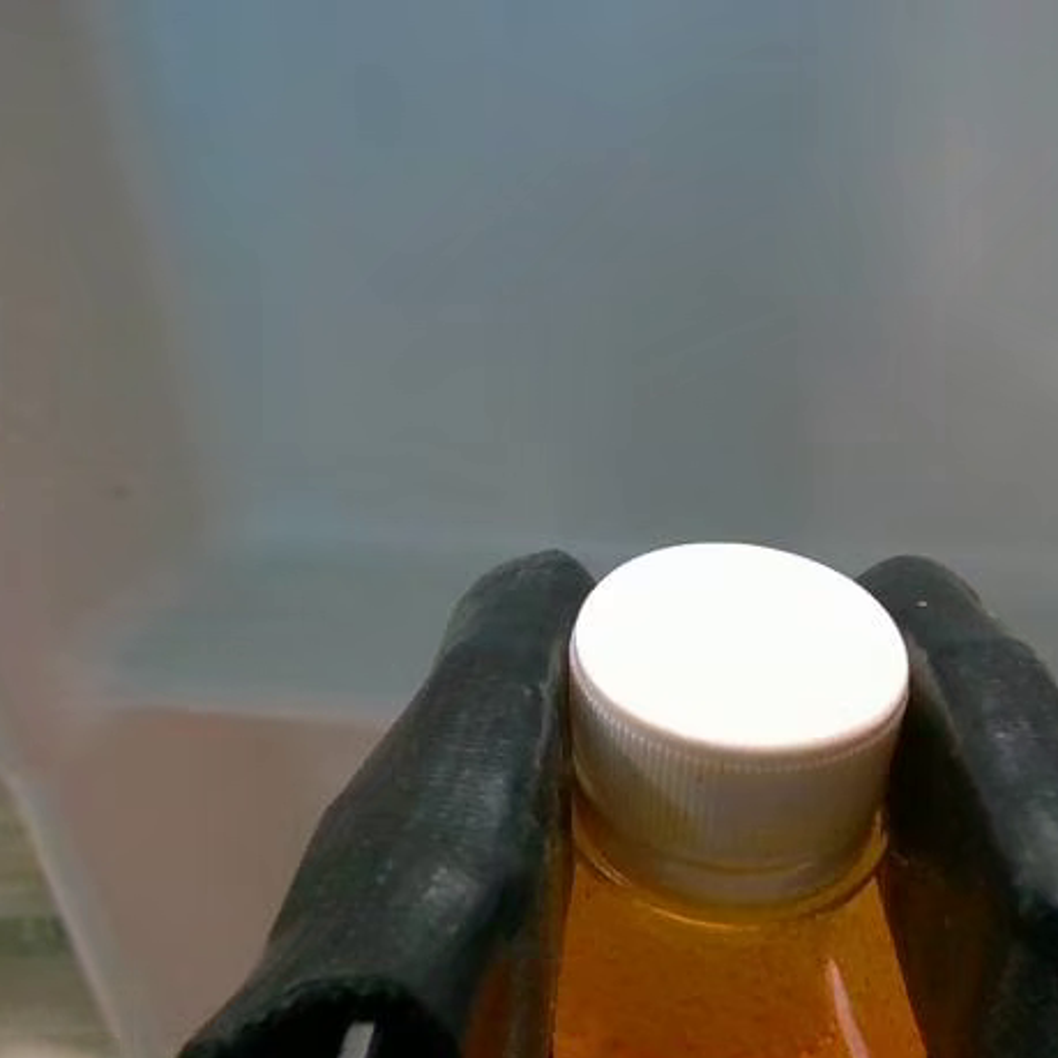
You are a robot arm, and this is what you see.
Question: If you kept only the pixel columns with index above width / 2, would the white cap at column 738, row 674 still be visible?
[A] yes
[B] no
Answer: [A]

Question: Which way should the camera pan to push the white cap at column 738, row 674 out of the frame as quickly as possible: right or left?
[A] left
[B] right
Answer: [A]

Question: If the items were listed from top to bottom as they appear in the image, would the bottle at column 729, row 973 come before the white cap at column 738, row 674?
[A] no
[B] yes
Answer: [A]

